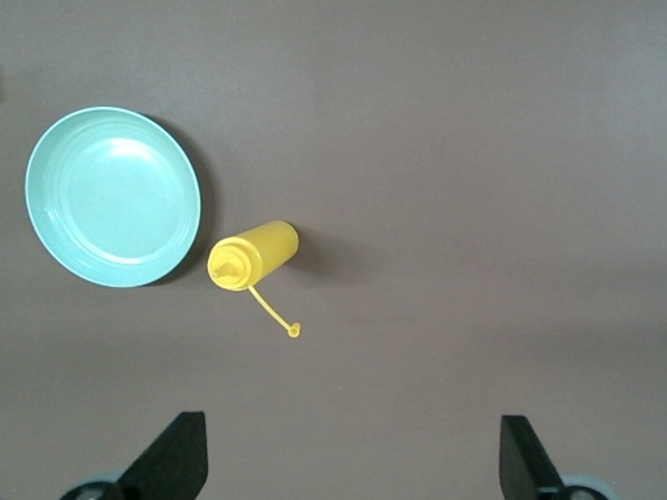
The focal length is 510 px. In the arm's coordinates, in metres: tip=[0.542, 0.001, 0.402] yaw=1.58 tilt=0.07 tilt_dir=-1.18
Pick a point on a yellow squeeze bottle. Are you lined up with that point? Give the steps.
Yellow squeeze bottle: pixel (241, 260)
Spot straight below the gripper: (402, 245)
Gap right in the picture ~ -0.131 m
Gap up in the picture ~ 0.009 m (measured parallel to the ground, though from here the point appears below the landing spot)
Picture right, in the arm's axes = (cos(yaw), sin(yaw)) = (cos(1.58), sin(1.58)) = (-0.009, 1.000)
Picture up, in the arm's axes = (-sin(yaw), cos(yaw)) = (-1.000, -0.009)
Move = gap right * picture right + gap up * picture up = -0.131 * (-0.009, 1.000) + 0.009 * (-1.000, -0.009) = (-0.008, -0.131) m
New position = tip + move = (0.542, 0.001) + (-0.008, -0.131) = (0.534, -0.130) m
Length of the move = sqrt((-0.008)**2 + (-0.131)**2) = 0.131 m
Lined up (within 0.02 m)? 0.131 >= 0.02, so no
